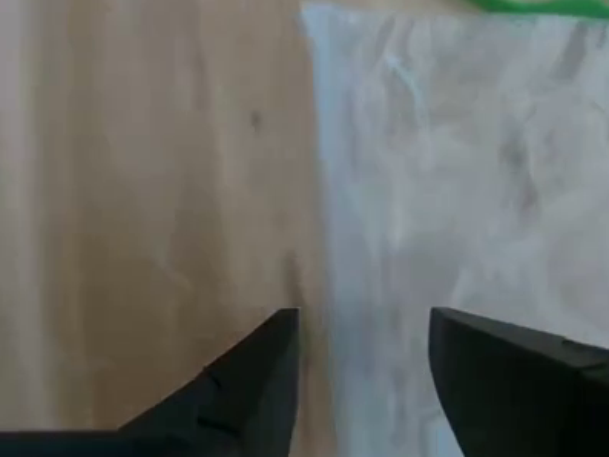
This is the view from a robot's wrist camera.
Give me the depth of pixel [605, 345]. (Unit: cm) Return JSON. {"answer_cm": 14.2}
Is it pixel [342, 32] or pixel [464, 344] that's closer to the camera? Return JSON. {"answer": "pixel [464, 344]"}
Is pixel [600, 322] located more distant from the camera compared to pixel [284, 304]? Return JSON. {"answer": true}
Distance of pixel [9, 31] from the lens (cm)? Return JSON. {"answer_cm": 10.5}
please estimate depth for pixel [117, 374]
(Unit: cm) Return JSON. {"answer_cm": 10.5}
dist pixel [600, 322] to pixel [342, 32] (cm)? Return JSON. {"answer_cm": 11.0}
